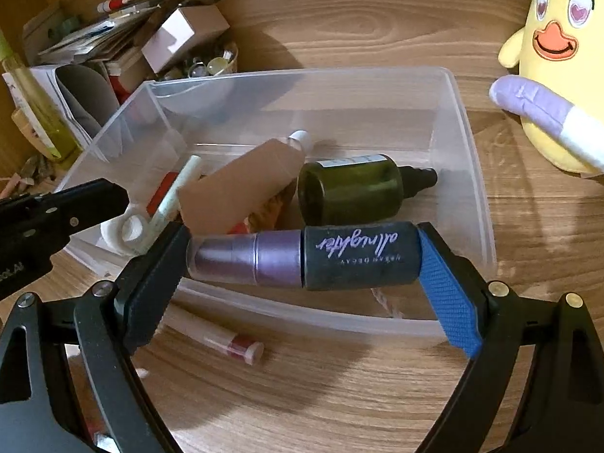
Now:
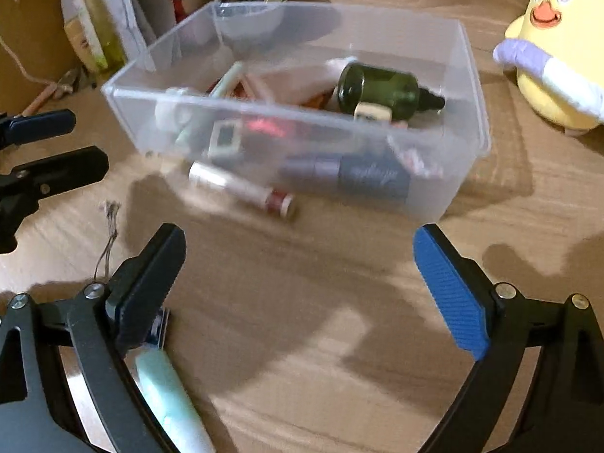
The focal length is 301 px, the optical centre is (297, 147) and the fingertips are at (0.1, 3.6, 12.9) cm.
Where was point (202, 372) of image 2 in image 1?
out of view
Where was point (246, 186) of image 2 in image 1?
[206, 329]
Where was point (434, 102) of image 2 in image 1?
[423, 180]
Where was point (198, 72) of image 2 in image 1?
[150, 160]
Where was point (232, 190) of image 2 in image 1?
[191, 336]
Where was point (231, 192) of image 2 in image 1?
[191, 338]
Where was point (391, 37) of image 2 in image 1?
[361, 97]
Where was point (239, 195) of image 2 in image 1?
[200, 341]
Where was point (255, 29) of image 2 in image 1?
[203, 101]
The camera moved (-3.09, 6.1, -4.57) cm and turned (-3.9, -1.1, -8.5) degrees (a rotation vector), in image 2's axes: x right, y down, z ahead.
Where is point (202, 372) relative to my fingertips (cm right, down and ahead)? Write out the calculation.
Match in image 1: out of view, so can't triangulate
Depth ≈ 12.5 cm
Right of the camera ≈ -5.2 cm
Down from the camera ≈ 12.4 cm
From the fingertips = (right, down, depth) - fingertips = (-5.2, 12.4, 12.5) - (0.1, 3.6, 12.9) = (-5.3, 8.8, -0.4) cm
If I closed now, would that point be between the fingertips? no
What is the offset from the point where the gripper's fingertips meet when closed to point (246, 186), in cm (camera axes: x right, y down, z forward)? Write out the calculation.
Match in image 1: (206, 329)
Lens distortion: too large to triangulate
Depth ≈ 19.8 cm
Right of the camera = (x - centre x) * depth / focal length = (246 - 297) * 19.8 / 301 = -3.4 cm
Down from the camera = (y - centre y) * depth / focal length = (186 - 147) * 19.8 / 301 = 2.6 cm
From the fingertips = (right, down, depth) - fingertips = (-3.4, 2.6, 19.8) - (0.1, 3.6, 12.9) = (-3.5, -1.0, 6.9) cm
If I closed now, would that point be between the fingertips? no
